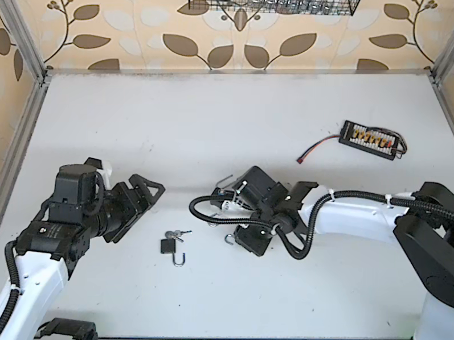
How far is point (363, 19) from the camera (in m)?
1.12
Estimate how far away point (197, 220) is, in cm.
71.3
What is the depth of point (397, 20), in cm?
112.3
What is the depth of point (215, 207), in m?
0.84
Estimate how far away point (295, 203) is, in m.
0.67
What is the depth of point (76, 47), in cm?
120.3
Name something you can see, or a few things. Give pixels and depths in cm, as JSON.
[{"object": "black padlock open shackle", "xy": [167, 245], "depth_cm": 89.9}]
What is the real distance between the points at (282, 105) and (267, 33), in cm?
20.5
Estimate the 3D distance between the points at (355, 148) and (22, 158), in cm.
84.2
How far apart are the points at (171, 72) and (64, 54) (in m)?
0.32
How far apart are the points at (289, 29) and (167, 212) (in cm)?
58.8
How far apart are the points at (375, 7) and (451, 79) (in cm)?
35.6
